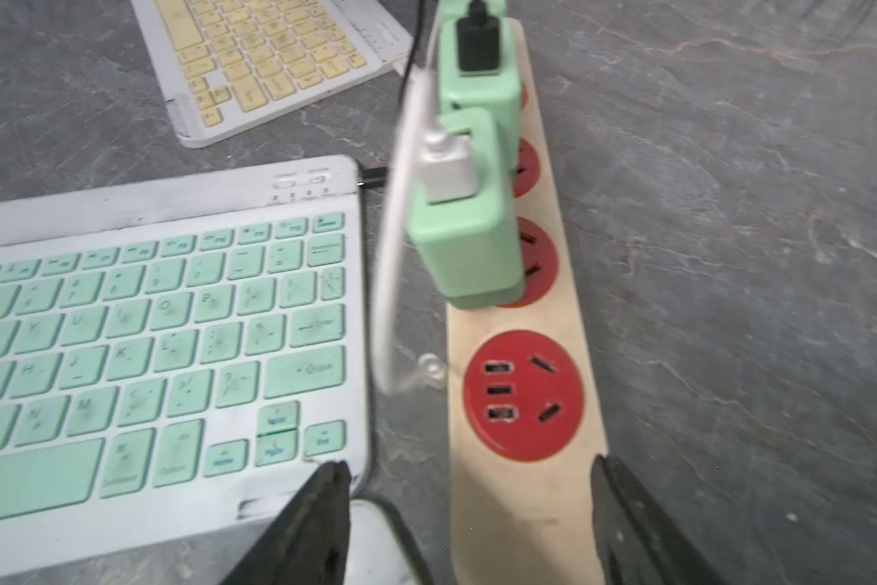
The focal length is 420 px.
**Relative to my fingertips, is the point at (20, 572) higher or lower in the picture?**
lower

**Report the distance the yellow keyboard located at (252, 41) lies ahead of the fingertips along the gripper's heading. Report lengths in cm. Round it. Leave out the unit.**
24

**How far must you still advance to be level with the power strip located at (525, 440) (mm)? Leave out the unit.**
18

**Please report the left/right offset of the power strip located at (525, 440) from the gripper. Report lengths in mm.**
right: 15

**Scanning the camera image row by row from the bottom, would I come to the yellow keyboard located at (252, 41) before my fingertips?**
no

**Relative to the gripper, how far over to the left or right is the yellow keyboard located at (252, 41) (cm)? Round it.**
left: 15

